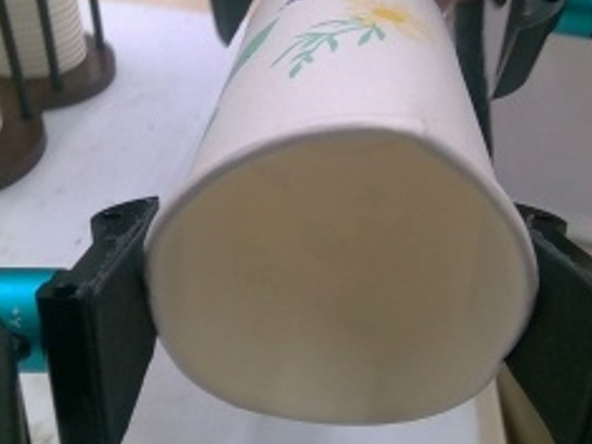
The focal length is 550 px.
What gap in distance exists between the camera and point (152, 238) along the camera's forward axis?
8.6 centimetres

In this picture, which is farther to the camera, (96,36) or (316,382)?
(96,36)

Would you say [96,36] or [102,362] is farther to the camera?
[96,36]

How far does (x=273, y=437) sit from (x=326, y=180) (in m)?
0.163

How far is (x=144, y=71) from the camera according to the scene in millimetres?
414

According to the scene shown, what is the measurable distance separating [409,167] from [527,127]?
1.396m

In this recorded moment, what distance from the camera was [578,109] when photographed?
4.479ft

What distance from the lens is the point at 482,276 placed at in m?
0.083

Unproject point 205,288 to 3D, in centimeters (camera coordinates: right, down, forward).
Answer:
(-1.5, 1.1, 8.9)

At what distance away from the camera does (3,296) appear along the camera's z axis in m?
0.080

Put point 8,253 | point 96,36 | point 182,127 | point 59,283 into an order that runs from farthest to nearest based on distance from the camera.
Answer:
point 96,36, point 182,127, point 8,253, point 59,283

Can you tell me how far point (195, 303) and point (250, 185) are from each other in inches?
0.93

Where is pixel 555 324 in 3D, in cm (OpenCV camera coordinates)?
(4.0, 1.6, 8.5)

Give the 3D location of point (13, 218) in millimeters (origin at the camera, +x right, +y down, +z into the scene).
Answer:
(-152, -2, 287)

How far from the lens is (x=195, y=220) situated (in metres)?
0.083

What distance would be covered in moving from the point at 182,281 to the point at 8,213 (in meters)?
0.244

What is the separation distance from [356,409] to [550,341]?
0.112ft

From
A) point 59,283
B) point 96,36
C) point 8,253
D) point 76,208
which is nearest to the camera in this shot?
point 59,283

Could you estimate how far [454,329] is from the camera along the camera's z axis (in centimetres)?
8.8

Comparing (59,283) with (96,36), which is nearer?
(59,283)

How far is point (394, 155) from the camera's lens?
0.076 meters

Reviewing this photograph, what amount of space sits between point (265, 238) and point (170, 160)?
26.7cm

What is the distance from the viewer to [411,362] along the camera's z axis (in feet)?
0.301
